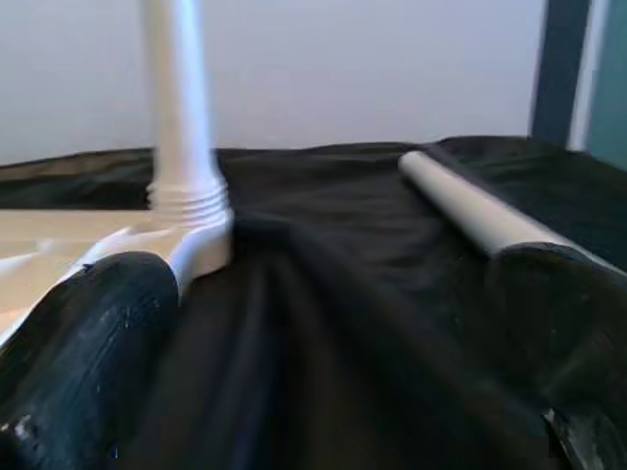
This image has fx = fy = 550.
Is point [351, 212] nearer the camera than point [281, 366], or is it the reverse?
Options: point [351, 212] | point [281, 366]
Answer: point [281, 366]
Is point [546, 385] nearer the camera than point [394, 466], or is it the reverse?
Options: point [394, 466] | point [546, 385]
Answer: point [546, 385]
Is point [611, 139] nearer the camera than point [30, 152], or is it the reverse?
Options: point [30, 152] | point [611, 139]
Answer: point [30, 152]
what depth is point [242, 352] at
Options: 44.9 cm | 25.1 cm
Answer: 25.1 cm
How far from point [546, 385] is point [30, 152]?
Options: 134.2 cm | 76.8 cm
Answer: 76.8 cm
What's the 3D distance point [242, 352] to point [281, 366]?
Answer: 2.2 cm
